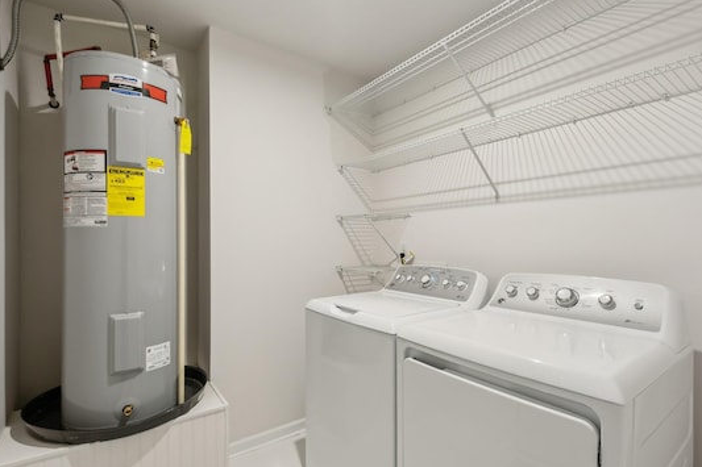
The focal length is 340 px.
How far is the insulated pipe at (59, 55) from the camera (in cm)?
136.4
